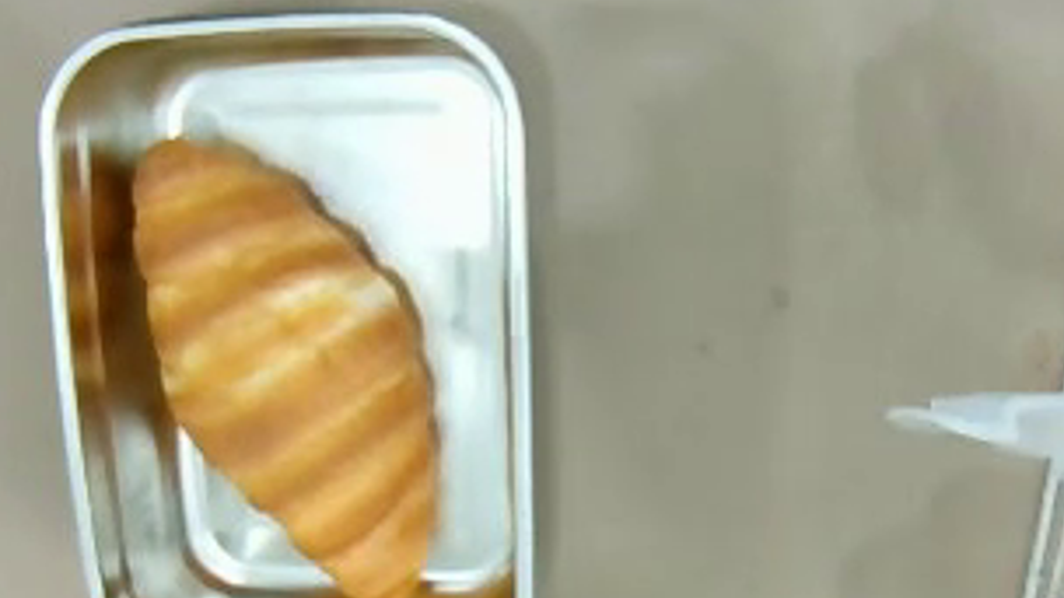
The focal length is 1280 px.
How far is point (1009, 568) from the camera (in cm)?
38.2
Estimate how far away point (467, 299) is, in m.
0.366
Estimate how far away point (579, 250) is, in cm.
36.1
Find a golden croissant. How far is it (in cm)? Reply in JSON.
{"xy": [288, 344], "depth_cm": 32.7}
